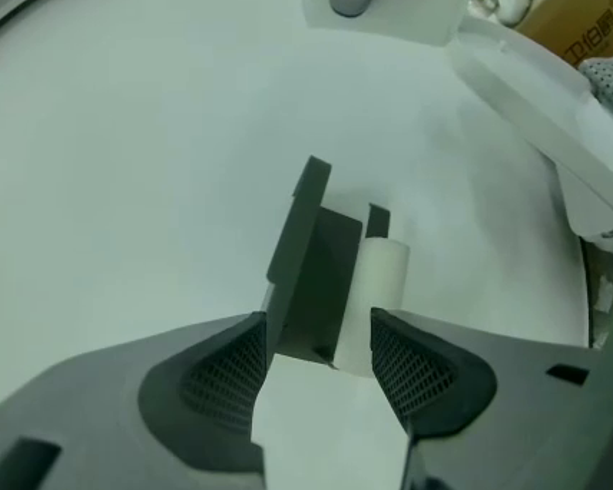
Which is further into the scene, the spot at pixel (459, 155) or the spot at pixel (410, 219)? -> Farther: the spot at pixel (459, 155)
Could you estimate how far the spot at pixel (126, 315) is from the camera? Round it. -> Somewhere near 18 centimetres.
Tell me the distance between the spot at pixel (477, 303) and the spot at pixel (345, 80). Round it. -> 44 centimetres
